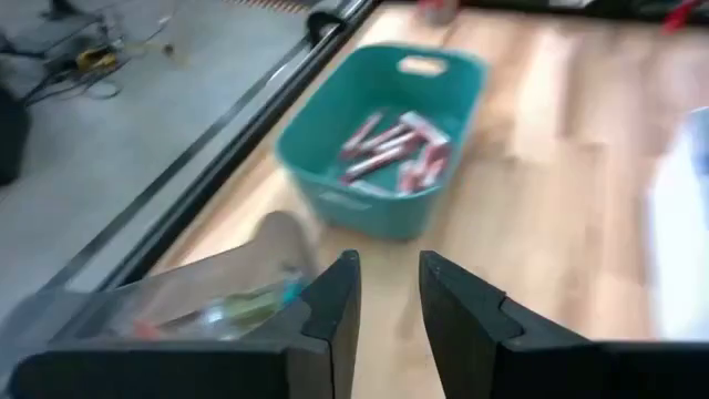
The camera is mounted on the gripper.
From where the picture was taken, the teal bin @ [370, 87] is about 41 centimetres away.
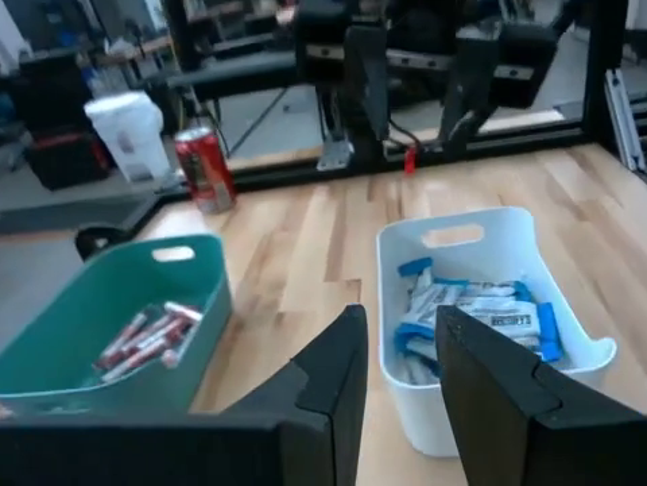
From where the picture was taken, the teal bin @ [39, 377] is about 36 centimetres away.
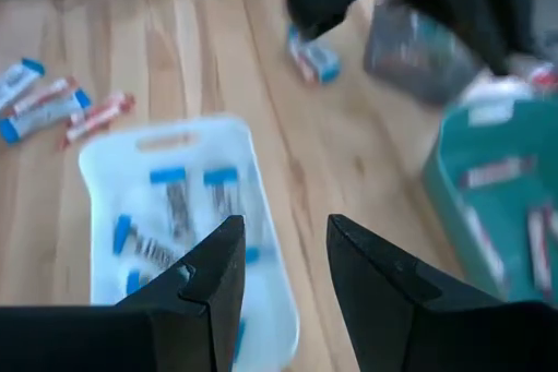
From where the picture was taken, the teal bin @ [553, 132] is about 34 centimetres away.
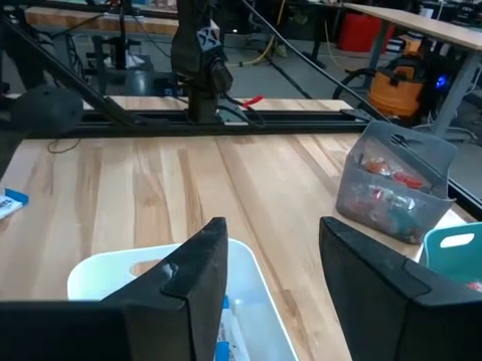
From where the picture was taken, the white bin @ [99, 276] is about 25 centimetres away.
